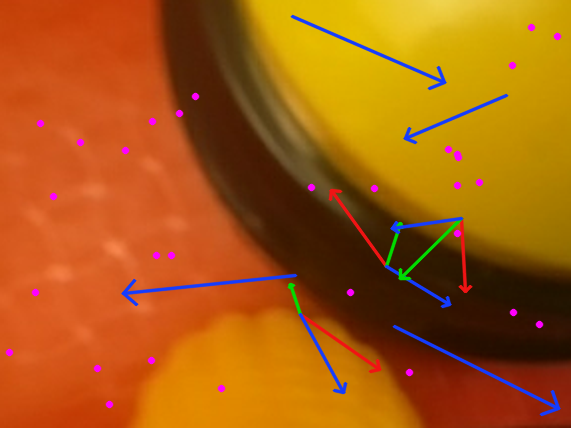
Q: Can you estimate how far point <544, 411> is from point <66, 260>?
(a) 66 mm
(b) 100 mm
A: a
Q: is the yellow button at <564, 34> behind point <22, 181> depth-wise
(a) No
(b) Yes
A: a
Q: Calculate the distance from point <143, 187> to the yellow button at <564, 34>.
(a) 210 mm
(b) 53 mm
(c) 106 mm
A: b
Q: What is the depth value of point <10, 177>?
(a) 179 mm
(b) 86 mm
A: b
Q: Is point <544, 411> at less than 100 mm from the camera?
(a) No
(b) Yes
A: b
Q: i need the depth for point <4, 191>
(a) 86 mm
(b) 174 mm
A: a
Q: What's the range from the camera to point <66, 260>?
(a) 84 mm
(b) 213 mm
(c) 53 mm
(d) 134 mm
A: a
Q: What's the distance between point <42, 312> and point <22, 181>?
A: 17 mm
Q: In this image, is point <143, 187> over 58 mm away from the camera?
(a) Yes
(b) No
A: a
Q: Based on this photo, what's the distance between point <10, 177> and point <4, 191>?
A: 2 mm
